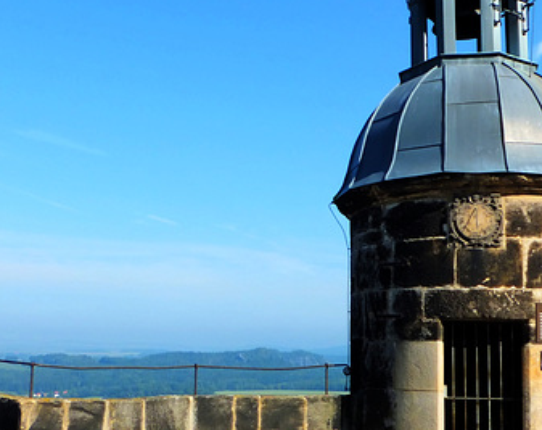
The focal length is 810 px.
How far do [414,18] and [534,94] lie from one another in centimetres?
225

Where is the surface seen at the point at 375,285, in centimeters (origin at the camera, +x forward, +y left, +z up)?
(1018, -128, -88)

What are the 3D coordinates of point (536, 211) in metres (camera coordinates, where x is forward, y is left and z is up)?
(9.66, -3.04, 0.03)

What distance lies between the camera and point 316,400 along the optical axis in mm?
10012

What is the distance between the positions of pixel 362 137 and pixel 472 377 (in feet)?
11.1

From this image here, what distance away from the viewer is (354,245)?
10740 millimetres

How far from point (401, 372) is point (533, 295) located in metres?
1.72

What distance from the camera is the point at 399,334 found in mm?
9737

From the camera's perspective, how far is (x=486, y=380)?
9872mm

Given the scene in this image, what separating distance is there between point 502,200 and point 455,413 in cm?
260

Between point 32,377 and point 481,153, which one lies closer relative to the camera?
point 32,377

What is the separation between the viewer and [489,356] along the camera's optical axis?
961 cm

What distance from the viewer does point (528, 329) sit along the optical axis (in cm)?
942

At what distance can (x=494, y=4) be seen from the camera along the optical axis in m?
11.1

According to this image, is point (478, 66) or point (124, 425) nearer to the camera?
point (124, 425)

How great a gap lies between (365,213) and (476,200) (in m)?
1.46

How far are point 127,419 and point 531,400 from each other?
14.8ft

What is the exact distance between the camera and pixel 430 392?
371 inches

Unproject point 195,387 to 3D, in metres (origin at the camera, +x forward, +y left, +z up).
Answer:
(8.80, 0.83, -1.89)

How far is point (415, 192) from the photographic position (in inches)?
385

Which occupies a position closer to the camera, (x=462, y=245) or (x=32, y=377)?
(x=32, y=377)
